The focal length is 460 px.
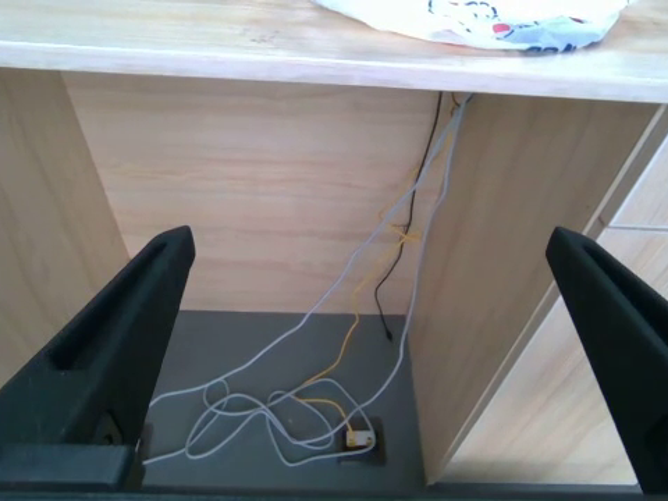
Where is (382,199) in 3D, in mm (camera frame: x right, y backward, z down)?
(107, -1044, -112)

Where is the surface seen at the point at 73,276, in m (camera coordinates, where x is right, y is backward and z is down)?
(-0.513, -0.922, 0.051)

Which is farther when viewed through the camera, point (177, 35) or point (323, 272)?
point (323, 272)

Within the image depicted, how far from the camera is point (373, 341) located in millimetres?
1254

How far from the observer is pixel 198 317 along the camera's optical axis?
129.0 cm

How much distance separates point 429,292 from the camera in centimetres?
106.0

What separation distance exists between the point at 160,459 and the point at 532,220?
0.950 m

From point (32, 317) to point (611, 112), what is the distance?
2.927 ft

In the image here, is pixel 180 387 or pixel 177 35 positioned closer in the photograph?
pixel 177 35

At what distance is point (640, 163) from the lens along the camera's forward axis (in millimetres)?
408

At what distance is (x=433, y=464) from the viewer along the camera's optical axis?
38.75 inches

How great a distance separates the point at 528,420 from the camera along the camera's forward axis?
75.8 centimetres

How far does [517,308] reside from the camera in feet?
2.072

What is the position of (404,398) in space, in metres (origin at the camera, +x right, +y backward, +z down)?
(0.175, -1.154, 0.370)

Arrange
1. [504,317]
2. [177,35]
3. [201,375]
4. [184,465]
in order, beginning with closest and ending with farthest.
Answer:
[177,35] < [504,317] < [184,465] < [201,375]

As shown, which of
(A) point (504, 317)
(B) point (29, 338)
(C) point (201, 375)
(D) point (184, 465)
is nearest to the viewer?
(A) point (504, 317)

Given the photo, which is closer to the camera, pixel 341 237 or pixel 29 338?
pixel 29 338

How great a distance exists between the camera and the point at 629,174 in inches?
16.62

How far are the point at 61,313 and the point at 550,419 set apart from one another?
89.4 centimetres

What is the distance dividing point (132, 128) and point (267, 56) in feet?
2.275

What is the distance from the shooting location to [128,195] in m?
1.045

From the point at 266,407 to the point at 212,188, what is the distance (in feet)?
1.763

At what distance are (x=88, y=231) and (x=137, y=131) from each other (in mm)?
233
